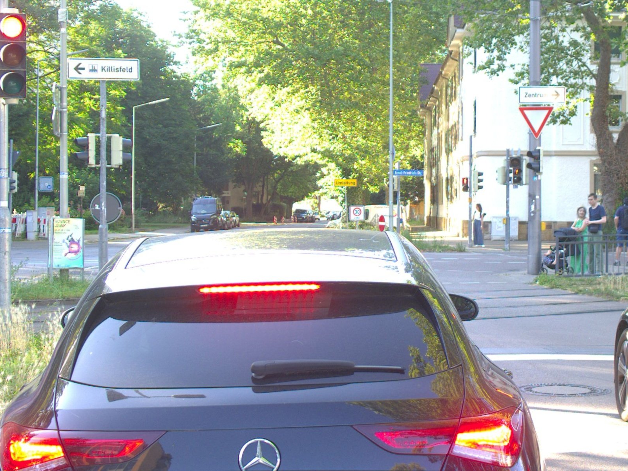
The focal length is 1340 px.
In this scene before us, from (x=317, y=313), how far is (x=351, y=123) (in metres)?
62.1

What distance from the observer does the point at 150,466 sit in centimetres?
370

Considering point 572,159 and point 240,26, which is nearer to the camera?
point 572,159

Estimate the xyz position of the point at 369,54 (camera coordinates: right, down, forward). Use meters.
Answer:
(2.52, -8.24, 61.66)

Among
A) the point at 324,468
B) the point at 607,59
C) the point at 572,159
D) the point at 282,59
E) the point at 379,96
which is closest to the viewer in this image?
the point at 324,468

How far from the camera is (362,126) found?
75096 millimetres

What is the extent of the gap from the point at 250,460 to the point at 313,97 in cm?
7505

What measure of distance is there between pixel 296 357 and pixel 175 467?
1.63 feet

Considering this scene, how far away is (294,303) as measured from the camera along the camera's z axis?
4.12m

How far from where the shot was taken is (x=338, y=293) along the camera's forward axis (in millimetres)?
4076

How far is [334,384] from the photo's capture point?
12.3 feet

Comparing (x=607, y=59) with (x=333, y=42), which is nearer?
(x=607, y=59)

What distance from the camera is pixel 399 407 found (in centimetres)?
376

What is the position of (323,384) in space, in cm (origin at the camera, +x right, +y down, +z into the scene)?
(3, 41, 374)

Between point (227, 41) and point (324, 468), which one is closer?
point (324, 468)

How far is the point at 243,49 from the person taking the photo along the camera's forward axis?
6615cm

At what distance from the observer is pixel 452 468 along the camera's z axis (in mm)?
3607

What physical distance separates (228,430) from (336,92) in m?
63.7

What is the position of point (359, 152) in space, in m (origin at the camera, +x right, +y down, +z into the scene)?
(2.12, -3.84, 62.64)

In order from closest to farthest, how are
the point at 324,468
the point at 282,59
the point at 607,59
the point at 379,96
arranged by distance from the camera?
the point at 324,468 < the point at 607,59 < the point at 282,59 < the point at 379,96

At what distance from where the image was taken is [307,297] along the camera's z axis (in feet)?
13.2

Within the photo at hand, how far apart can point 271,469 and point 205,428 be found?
0.22 meters

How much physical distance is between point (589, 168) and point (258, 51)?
1834cm
